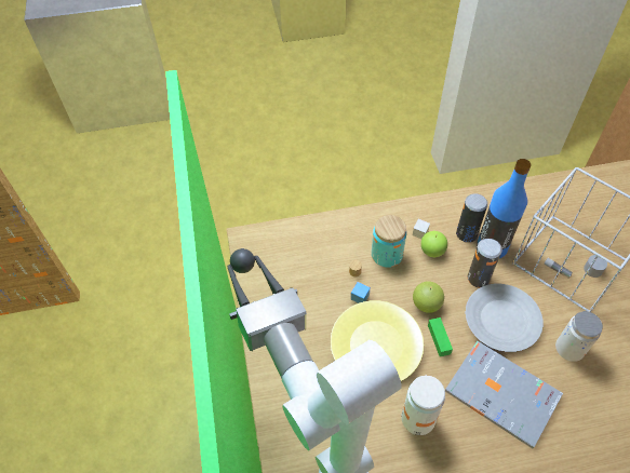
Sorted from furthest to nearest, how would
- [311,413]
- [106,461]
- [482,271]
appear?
[106,461], [482,271], [311,413]

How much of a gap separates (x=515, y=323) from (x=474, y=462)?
33.3 cm

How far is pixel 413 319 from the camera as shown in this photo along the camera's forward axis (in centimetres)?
138.1

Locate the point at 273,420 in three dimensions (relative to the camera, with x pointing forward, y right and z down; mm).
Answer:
(1274, -84, 379)

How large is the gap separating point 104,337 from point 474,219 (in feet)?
5.265

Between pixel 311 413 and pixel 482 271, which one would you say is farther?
pixel 482 271

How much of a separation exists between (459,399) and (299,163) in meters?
1.823

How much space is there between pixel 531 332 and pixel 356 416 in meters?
0.761

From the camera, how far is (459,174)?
9.427 feet

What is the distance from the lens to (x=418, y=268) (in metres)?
1.482

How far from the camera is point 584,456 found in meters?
1.219

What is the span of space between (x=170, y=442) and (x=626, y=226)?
1.624m

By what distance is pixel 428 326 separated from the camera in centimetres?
138.7

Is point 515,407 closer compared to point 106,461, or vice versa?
point 515,407

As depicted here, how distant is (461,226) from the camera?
1484 millimetres

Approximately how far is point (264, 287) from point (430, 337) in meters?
0.401

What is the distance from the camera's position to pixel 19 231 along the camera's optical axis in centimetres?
210.7

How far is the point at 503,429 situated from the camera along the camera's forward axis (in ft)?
4.109

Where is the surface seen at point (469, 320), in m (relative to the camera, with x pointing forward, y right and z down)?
(1.381, 0.347, 0.188)

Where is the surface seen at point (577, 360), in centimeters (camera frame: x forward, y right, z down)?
(132.5, 56.7, 26.7)

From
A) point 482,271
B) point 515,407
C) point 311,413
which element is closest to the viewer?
point 311,413

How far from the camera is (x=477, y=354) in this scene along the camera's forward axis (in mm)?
1336
